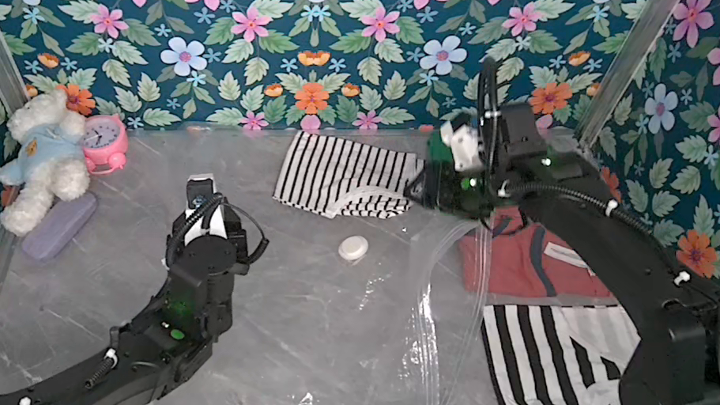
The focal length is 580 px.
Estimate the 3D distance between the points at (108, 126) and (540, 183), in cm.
87.6
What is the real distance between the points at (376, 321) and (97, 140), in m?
0.659
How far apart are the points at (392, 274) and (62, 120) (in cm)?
66.8
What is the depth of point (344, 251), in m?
1.028
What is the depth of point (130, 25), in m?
1.064
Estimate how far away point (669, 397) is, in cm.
47.0
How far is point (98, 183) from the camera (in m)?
1.145
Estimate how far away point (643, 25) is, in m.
1.034
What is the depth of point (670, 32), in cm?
101.5
